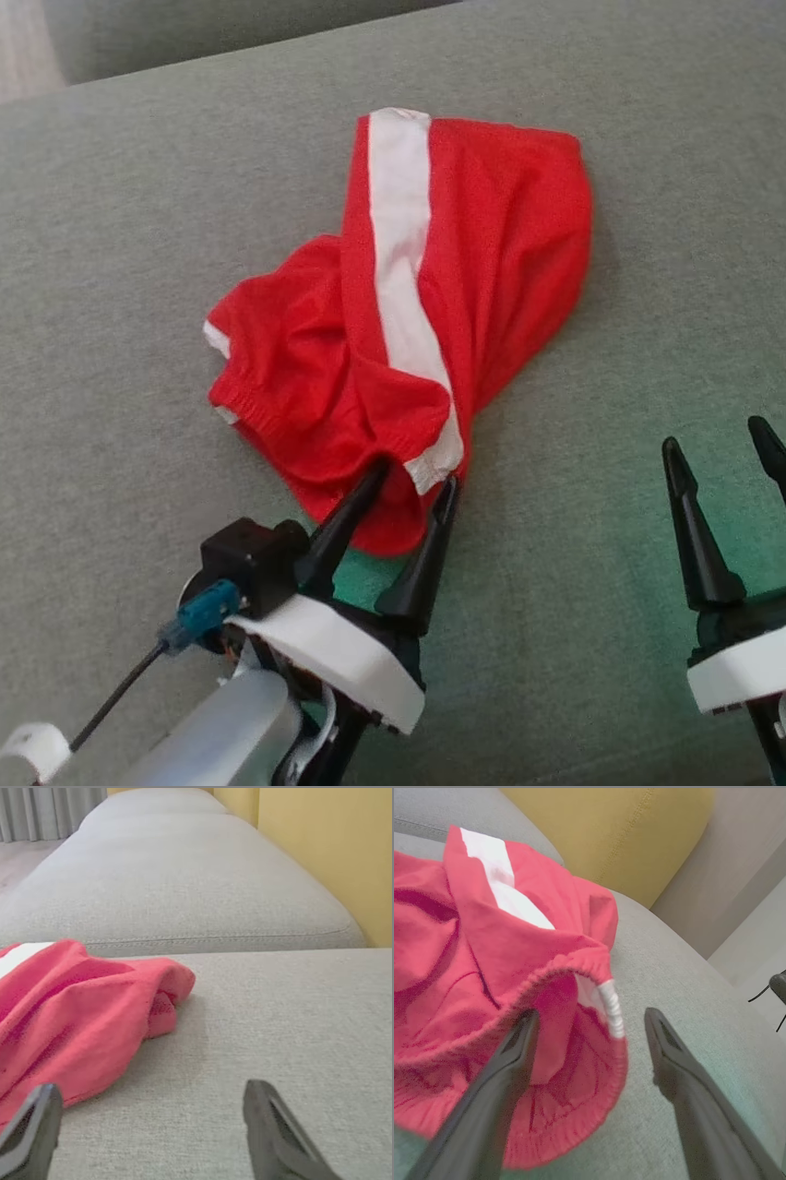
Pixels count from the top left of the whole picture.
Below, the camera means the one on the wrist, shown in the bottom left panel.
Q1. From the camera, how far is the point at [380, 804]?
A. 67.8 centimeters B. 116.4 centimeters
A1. A

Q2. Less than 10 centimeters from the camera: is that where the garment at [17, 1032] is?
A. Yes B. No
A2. B

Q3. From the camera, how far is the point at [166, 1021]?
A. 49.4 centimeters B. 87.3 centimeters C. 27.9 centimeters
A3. C

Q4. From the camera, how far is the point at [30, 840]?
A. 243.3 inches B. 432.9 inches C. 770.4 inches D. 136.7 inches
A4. D

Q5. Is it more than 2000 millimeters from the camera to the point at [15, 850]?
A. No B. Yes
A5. B

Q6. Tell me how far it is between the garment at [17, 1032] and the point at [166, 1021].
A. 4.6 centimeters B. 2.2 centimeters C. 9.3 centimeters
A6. C

